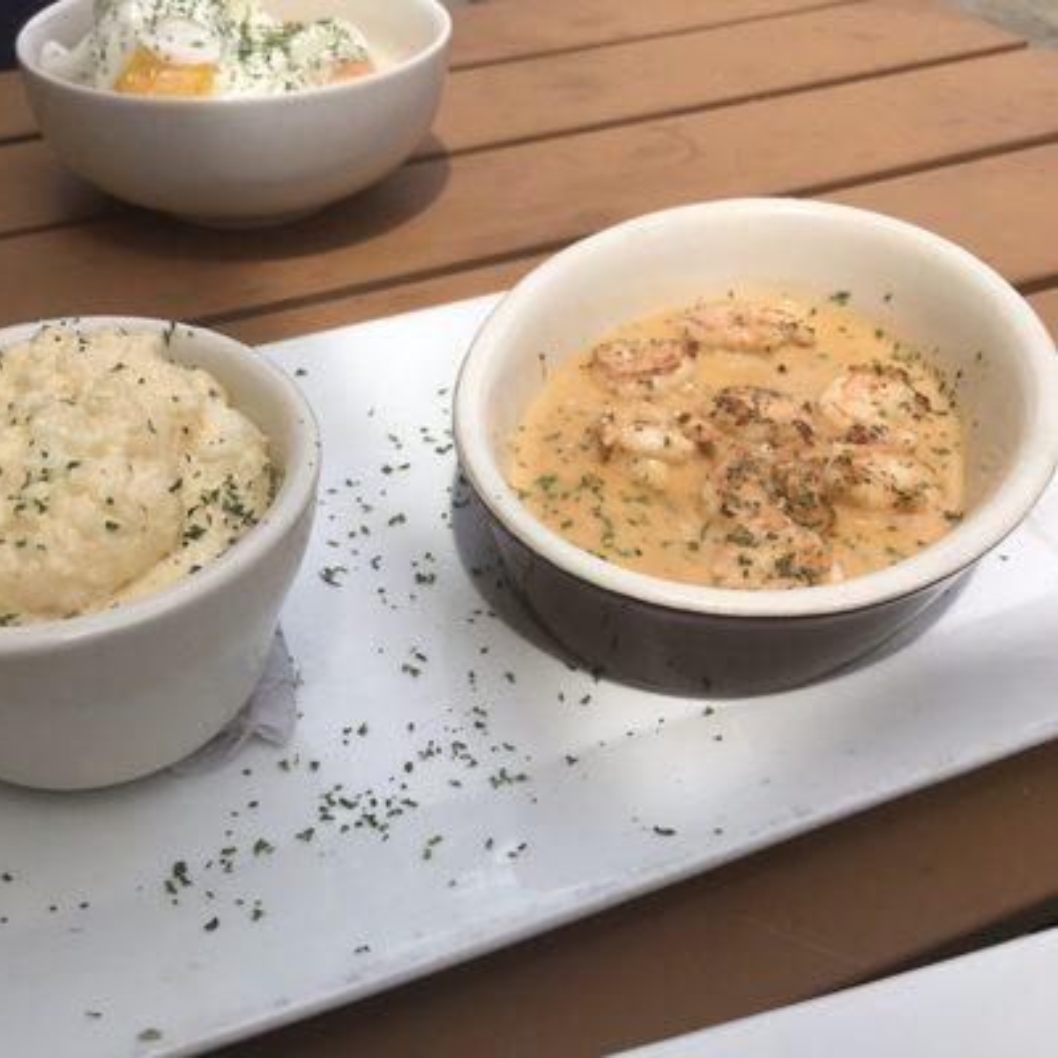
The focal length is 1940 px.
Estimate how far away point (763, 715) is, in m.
0.42
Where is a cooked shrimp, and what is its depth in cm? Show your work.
Location: (747, 326)
Endpoints: (686, 324), (810, 329)
Size in the image = √((810 − 686)² + (329 − 324)²) = 124 px
True size ≈ 3.3 cm
Distance from the camera = focal length × true size / size in the image = 1940 × 3.3 / 124 = 51.6 cm
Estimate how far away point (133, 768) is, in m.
0.41
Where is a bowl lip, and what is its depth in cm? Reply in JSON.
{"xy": [43, 633], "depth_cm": 37.6}
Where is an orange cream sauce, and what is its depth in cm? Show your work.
Location: (741, 448)
Endpoints: (509, 448), (958, 443)
Size in the image = √((958 − 509)² + (448 − 443)²) = 449 px
True size ≈ 11.0 cm
Distance from the camera = focal length × true size / size in the image = 1940 × 11.0 / 449 = 47.5 cm
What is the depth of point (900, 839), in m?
0.41
